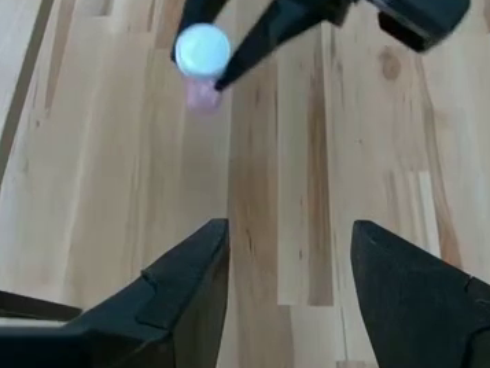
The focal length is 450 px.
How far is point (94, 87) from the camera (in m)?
0.44
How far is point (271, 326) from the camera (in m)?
0.35
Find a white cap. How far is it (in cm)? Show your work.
Location: (202, 43)
Endpoints: (175, 52), (229, 52)
Size in the image = 229 - 175 = 54 px
Real size ≈ 2.7 cm
Depth = focal length × real size / size in the image = 450 × 2.7 / 54 = 22.5 cm
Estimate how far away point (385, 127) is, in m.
0.40
